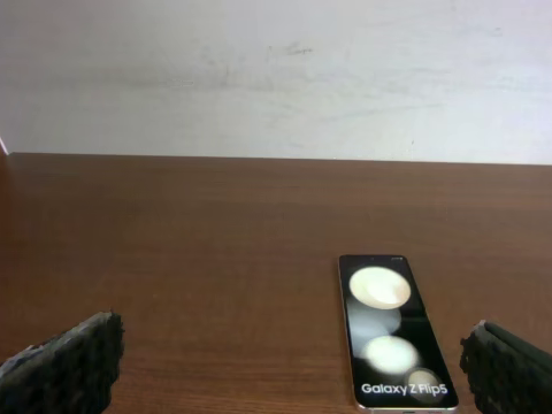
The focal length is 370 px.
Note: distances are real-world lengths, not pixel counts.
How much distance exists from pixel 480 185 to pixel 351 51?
10.51 inches

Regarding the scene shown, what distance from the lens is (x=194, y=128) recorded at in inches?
24.28

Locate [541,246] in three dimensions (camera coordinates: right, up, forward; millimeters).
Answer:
(292, -44, 389)

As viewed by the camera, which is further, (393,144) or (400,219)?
(393,144)

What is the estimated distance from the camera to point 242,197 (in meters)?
0.509

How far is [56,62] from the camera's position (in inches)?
23.30

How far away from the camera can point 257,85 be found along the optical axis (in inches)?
22.42

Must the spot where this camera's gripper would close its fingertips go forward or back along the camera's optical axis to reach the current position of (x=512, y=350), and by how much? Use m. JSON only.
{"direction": "back", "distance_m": 0.017}

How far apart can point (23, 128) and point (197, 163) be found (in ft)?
1.018

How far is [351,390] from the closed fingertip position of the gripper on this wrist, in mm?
196

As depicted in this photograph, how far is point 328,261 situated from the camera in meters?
0.384

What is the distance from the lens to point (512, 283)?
342 mm

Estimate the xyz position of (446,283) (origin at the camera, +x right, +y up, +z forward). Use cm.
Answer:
(16.4, -7.4, 34.8)

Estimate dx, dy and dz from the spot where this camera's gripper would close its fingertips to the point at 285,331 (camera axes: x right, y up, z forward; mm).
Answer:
(3, -69, 213)

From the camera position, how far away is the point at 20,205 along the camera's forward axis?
0.511m

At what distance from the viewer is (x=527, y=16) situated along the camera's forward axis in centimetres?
47.7

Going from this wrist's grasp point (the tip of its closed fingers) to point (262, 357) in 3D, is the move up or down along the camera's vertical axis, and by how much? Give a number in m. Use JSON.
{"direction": "down", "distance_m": 0.081}

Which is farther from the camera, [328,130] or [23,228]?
[328,130]

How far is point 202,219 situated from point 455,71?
41.2cm

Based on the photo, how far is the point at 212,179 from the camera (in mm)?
558

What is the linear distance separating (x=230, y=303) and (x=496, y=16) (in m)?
0.503

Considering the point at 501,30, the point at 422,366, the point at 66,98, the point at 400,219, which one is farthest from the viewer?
the point at 66,98

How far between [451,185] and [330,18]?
289mm

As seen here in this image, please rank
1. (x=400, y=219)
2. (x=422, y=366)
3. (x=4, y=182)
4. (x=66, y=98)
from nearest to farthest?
(x=422, y=366) → (x=400, y=219) → (x=4, y=182) → (x=66, y=98)

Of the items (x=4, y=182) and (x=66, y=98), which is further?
(x=66, y=98)

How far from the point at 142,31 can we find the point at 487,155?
55.9cm

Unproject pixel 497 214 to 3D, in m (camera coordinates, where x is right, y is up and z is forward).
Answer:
(0.277, -0.009, 0.448)
